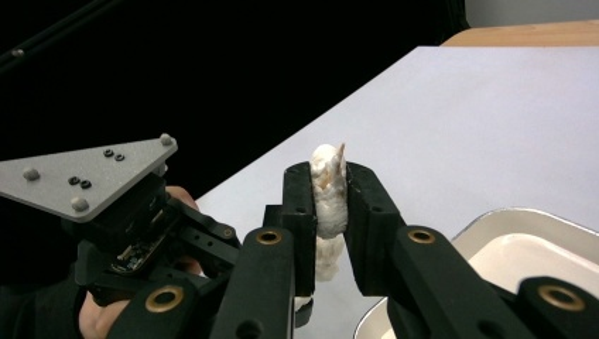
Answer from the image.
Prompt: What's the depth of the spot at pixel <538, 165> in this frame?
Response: 23.9 cm

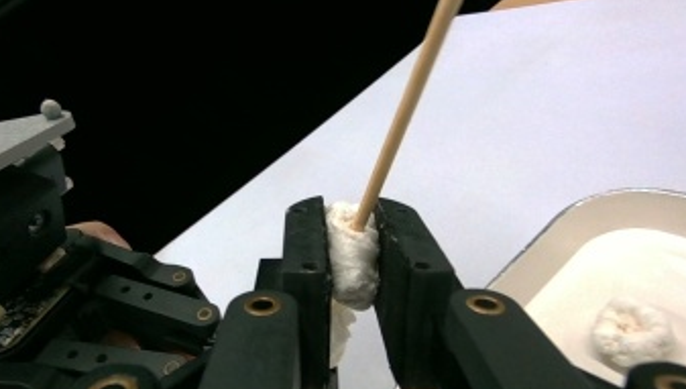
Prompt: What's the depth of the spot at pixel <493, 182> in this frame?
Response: 27.8 cm

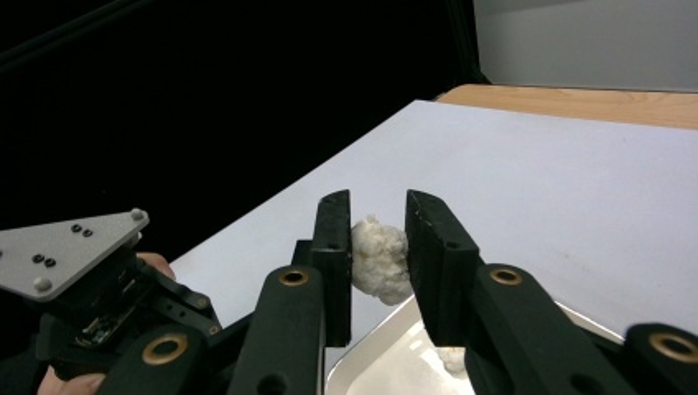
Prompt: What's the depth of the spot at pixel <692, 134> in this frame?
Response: 29.6 cm

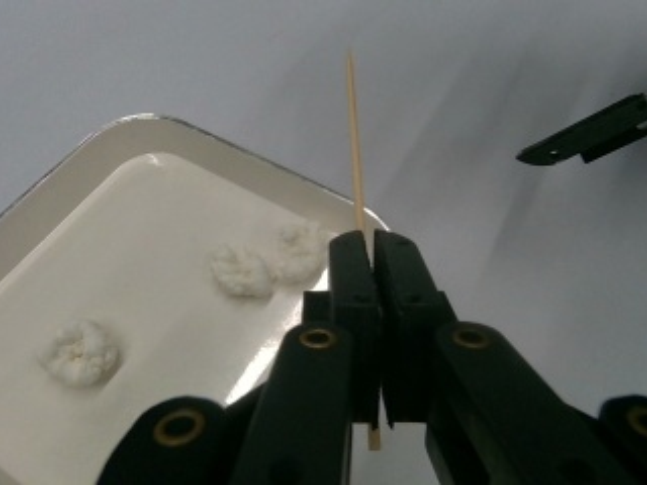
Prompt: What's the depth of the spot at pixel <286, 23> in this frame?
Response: 26.6 cm

